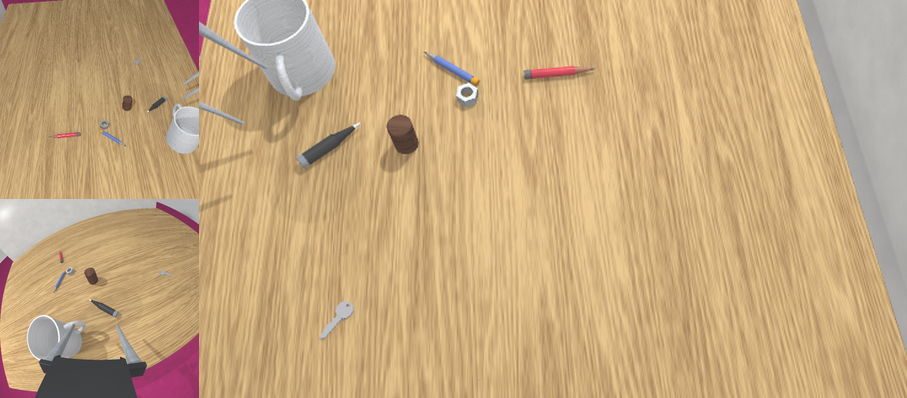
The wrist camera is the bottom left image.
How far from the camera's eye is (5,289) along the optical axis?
45.4 cm

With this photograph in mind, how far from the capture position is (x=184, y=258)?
0.289 meters

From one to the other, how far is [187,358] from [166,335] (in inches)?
45.21

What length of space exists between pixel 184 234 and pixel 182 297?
1.454 ft

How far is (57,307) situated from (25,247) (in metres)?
0.670

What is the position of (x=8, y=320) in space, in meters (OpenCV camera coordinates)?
(-0.429, 0.097, 0.342)

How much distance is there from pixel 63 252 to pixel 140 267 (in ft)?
1.112

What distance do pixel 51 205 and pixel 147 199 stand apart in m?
0.732

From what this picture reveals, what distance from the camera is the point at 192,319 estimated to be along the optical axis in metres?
0.201

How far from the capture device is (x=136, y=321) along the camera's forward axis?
24.1 centimetres

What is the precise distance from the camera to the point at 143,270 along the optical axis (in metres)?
0.299

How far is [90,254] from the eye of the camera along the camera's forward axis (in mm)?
377

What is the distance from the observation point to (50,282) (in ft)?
1.181

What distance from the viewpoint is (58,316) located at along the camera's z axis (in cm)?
29.2

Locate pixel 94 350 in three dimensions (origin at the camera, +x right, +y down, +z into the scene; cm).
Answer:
(-1.5, 13.0, 23.2)

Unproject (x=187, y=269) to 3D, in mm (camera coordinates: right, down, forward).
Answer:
(318, -112, 268)

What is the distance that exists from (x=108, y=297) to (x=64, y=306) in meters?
0.136

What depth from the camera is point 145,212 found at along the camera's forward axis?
512 millimetres
